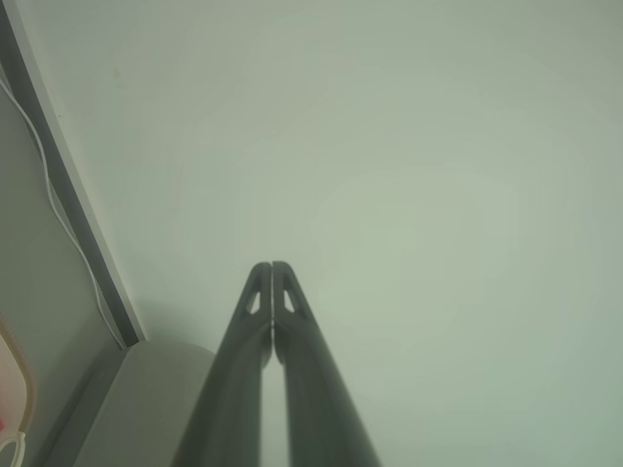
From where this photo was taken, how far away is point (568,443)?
about 112.3 centimetres
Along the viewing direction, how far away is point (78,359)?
about 66.9 centimetres
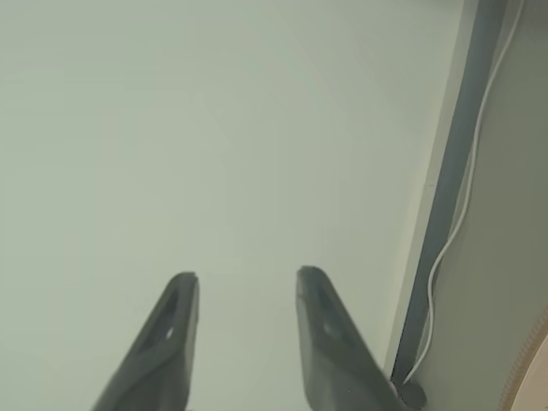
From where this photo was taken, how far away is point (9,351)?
about 72.1 centimetres
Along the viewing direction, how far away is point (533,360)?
about 44.1 centimetres
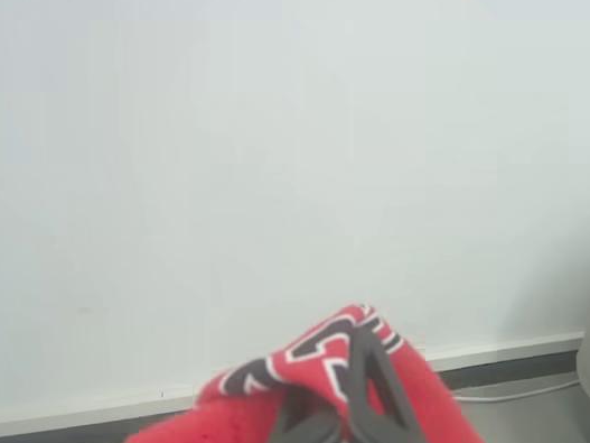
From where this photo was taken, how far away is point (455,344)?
about 75.8 centimetres
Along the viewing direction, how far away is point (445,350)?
about 76.2 centimetres
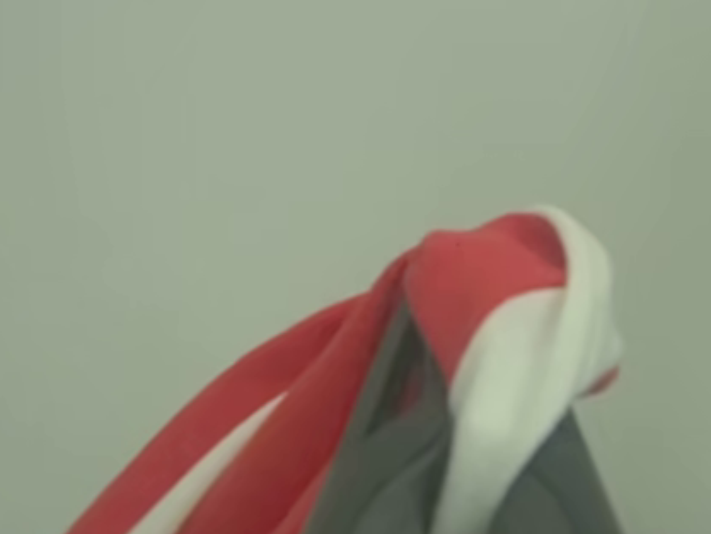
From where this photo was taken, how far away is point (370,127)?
about 59.7 centimetres
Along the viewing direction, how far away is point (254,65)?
about 55.8 centimetres
